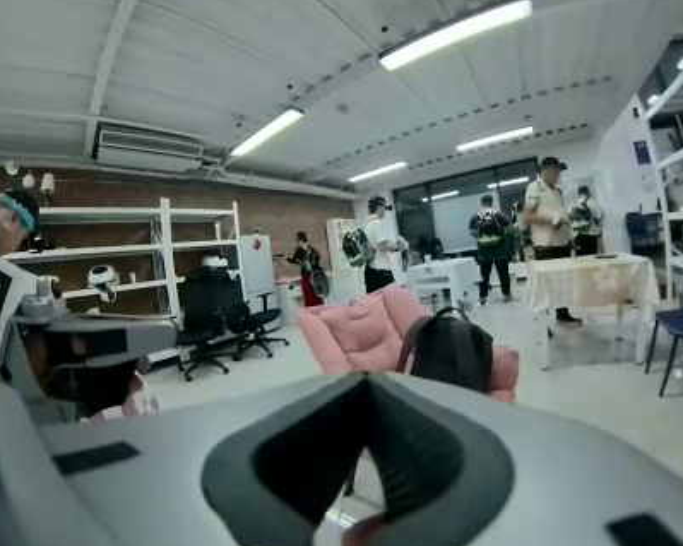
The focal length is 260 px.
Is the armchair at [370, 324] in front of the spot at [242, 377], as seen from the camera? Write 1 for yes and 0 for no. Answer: 1
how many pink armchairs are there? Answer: just one
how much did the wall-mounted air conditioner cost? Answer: Can't tell its price from the photo.
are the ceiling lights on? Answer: Yes, the ceiling lights are on.
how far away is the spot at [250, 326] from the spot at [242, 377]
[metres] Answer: 0.74
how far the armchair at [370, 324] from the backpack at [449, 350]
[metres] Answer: 0.40
